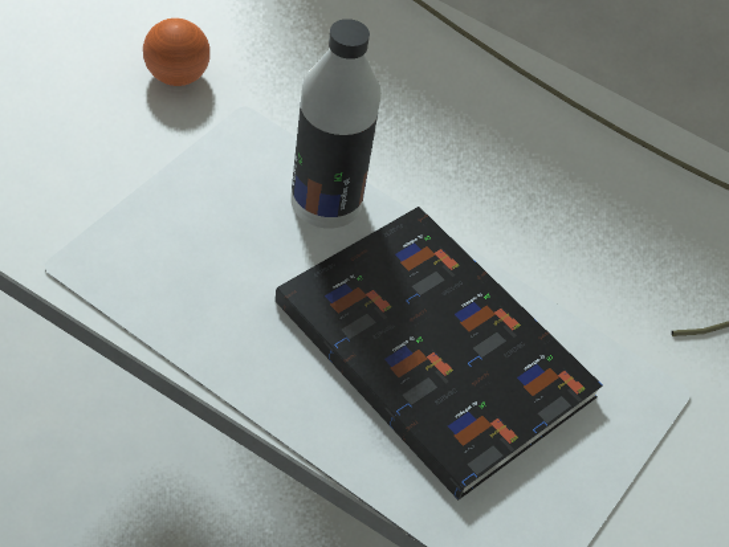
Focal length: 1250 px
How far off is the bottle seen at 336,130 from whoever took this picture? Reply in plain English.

I'd say 98.5 centimeters.

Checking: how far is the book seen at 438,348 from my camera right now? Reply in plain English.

99.4 centimeters from the camera.

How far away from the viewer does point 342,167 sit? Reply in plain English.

About 102.0 centimeters from the camera.

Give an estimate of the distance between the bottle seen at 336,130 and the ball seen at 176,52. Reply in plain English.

That's roughly 21.5 centimeters.

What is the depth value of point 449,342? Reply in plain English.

Looks like 99.9 centimeters.

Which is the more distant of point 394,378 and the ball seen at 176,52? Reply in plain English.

The ball seen at 176,52 is the farther one.

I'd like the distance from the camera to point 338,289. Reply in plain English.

It's roughly 101.9 centimeters from the lens.

